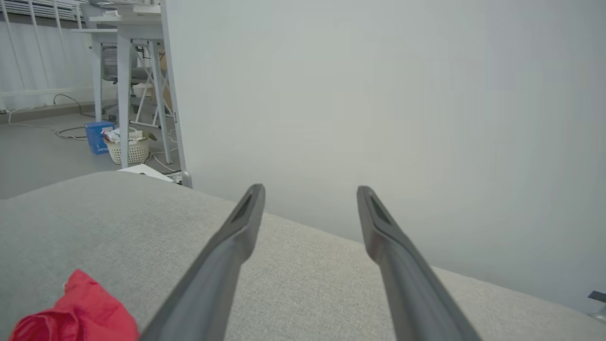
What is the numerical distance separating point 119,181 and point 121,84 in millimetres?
796

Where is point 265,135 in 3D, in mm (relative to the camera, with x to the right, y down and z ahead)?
(-98, -96, 641)

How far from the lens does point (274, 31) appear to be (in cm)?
53.3

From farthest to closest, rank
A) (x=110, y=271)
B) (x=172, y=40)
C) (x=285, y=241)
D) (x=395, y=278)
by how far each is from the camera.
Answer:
(x=172, y=40) → (x=285, y=241) → (x=110, y=271) → (x=395, y=278)

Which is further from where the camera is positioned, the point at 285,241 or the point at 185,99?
the point at 185,99

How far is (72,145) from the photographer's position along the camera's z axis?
68.82 inches

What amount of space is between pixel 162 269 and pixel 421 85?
530mm

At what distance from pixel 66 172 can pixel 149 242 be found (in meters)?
1.545

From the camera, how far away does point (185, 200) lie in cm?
47.6

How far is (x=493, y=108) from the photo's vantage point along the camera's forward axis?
40.8 cm

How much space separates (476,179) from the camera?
1.497 feet

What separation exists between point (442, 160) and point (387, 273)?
479mm

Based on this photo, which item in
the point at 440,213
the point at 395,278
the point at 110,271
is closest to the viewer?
the point at 395,278

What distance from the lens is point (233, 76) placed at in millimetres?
622

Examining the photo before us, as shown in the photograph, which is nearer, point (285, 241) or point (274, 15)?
point (285, 241)

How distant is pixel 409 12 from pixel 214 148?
623mm

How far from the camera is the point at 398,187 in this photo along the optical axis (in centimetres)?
52.9

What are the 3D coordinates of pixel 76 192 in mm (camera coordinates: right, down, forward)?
(-468, 46, 468)

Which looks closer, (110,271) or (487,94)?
(110,271)

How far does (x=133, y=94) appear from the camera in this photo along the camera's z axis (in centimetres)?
253.5

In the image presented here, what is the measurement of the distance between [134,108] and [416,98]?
311.9 cm

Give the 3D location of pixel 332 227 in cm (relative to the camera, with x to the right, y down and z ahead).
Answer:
(8.6, 15.9, 64.6)

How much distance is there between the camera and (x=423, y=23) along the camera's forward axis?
41.0 cm
